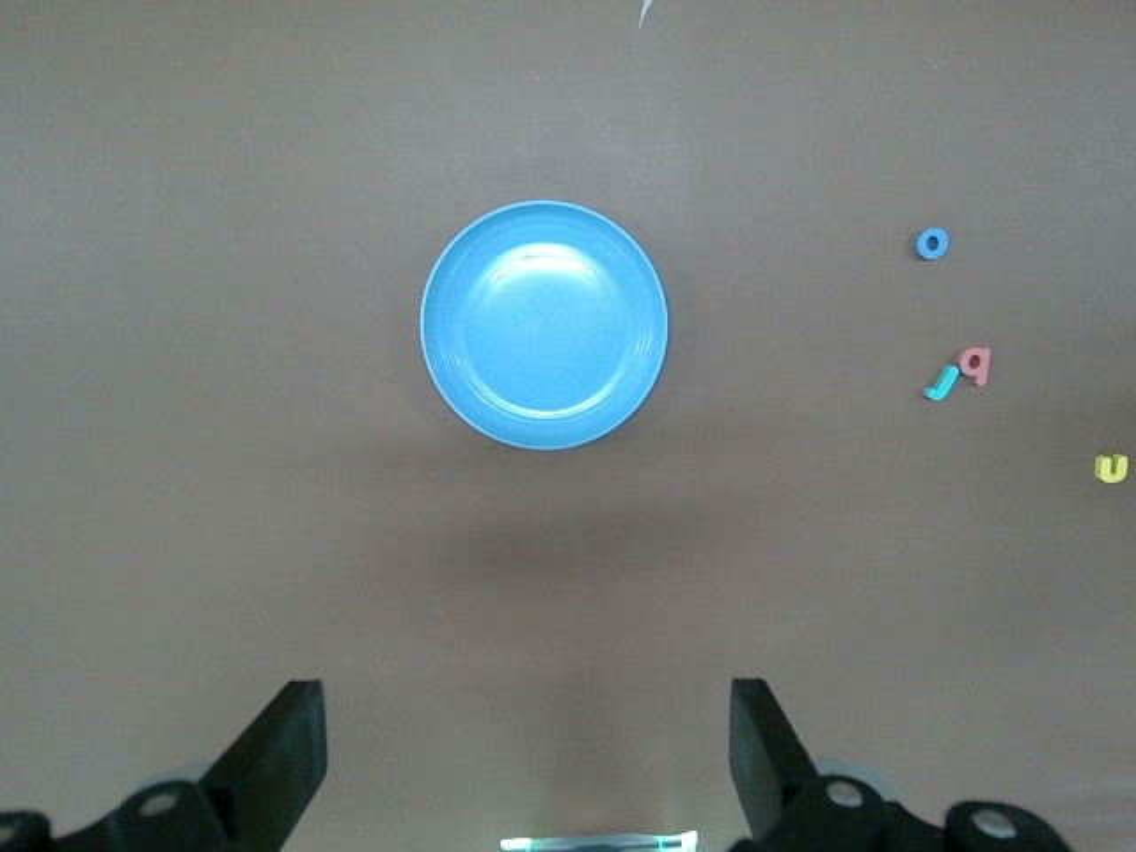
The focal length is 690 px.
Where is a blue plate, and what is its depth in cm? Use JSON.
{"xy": [544, 327], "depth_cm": 56.6}
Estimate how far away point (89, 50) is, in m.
0.521
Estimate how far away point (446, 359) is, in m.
0.563
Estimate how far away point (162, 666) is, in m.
0.633
